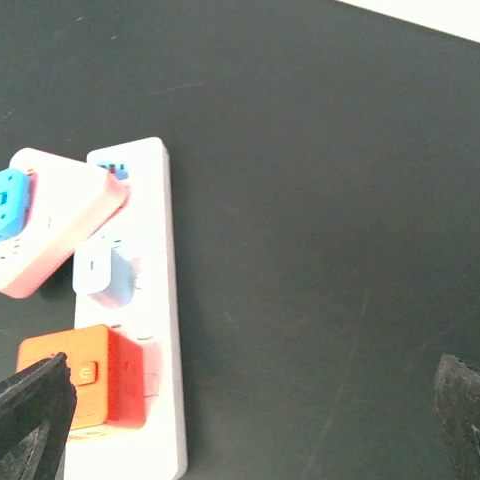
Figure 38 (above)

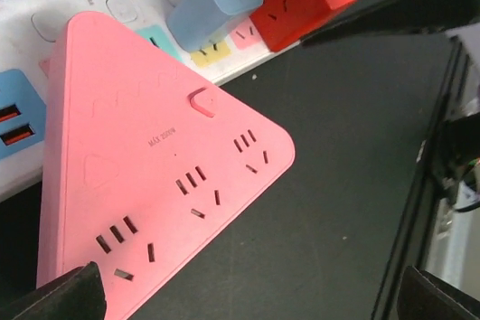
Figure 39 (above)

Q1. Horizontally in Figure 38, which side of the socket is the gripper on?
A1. right

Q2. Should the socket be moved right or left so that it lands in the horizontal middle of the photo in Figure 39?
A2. right

